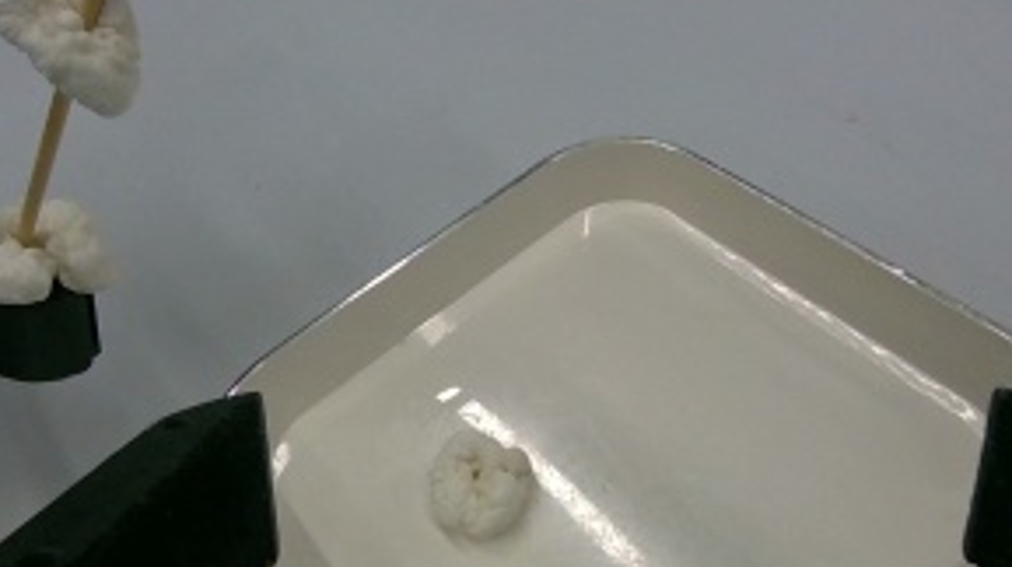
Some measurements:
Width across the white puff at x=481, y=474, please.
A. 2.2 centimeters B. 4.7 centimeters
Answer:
A. 2.2 centimeters
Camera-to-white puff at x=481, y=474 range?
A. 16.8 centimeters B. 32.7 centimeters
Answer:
A. 16.8 centimeters
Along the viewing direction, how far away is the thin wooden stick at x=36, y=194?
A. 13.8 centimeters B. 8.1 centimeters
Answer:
A. 13.8 centimeters
